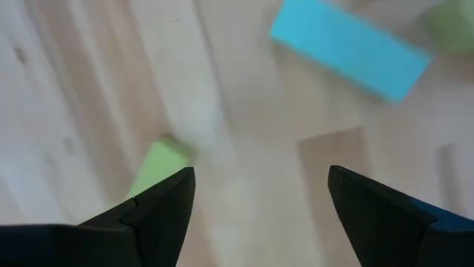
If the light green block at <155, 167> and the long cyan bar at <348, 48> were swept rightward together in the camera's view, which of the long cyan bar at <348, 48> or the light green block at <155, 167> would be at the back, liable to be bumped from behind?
the light green block
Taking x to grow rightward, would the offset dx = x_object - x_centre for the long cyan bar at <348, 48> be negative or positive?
positive
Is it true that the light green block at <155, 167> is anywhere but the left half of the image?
no
